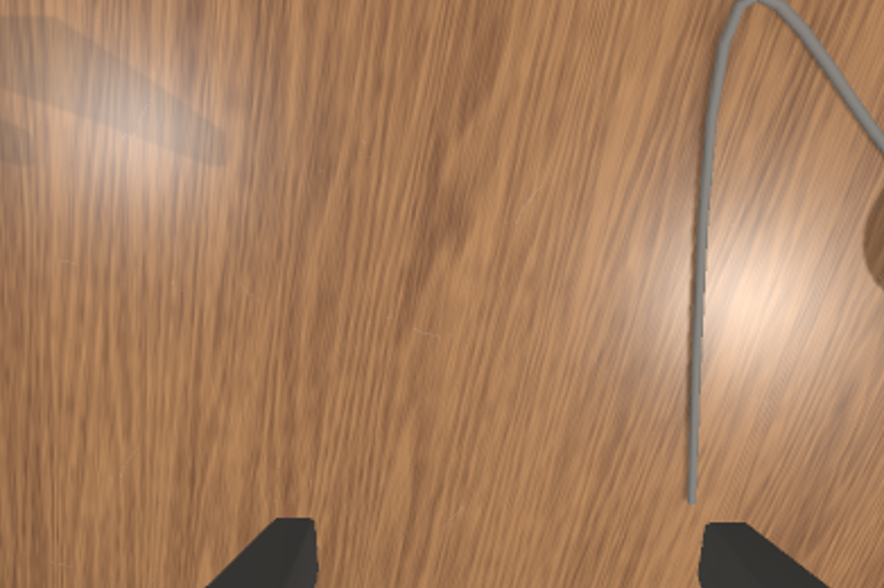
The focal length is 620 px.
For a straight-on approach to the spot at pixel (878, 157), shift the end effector 199 millimetres right and 67 millimetres up.
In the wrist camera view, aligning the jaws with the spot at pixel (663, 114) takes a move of 90 millimetres right and 87 millimetres up.
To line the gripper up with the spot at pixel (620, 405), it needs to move 83 millimetres right.
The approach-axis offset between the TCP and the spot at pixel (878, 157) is 229 millimetres.
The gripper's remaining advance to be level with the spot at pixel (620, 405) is 230 millimetres.
